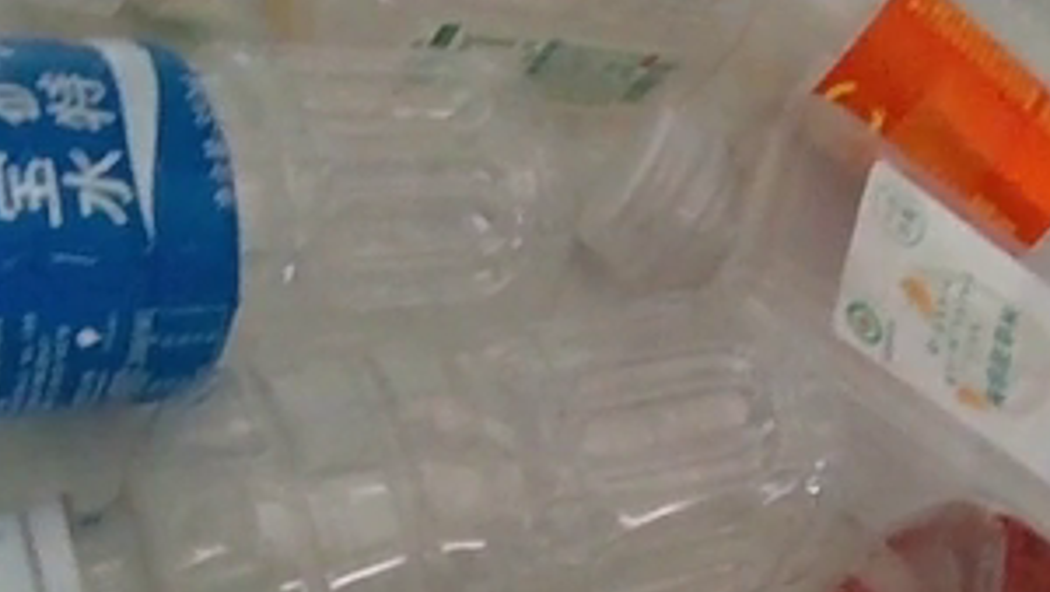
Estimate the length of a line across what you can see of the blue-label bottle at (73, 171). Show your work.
Actual size ~ 5.9 cm
Endpoints: (73, 43), (73, 408)
Apparent size = 408 - 43 = 365 px
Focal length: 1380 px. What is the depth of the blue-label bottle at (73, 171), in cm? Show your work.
Depth = focal length * actual size / apparent size = 1380 * 5.9 / 365 = 22.3 cm
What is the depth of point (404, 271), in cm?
25.2
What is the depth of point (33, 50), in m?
0.219
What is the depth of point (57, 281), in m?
0.213
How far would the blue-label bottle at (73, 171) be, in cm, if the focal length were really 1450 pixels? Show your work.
Depth = focal length * actual size / apparent size = 1450 * 5.9 / 365 = 23.4 cm
